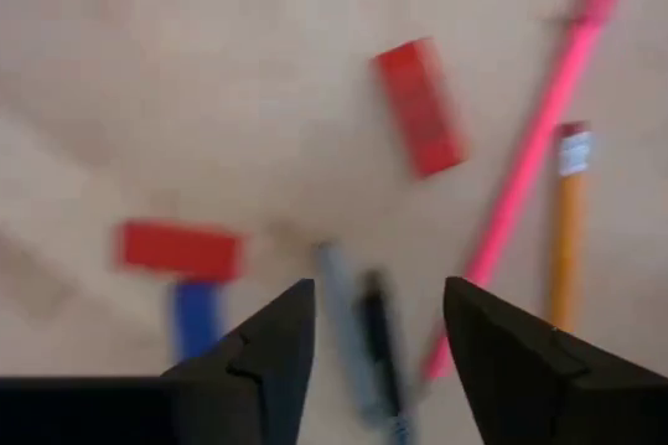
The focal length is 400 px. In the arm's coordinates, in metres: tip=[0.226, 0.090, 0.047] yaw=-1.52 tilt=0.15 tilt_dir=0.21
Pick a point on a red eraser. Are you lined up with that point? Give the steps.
Red eraser: at (421, 104)
Going straight down, the gripper lands at: (368, 238)
Gap right in the image ~ 0.021 m
Gap up in the image ~ 0.054 m
Image right, in the arm's axes = (cos(yaw), sin(yaw)) = (cos(-1.52), sin(-1.52)) = (0.051, -0.999)
Image up, in the arm's axes = (-sin(yaw), cos(yaw)) = (0.999, 0.051)
Move = gap right * image right + gap up * image up = 0.021 * (0.051, -0.999) + 0.054 * (0.999, 0.051) = (0.055, -0.018) m
Target = tip + move = (0.226, 0.090) + (0.055, -0.018) = (0.281, 0.072) m
Distance to move = sqrt(0.055**2 + (-0.018)**2) = 0.058 m
Lined up (within 0.02 m)? 0.058 >= 0.02, so no
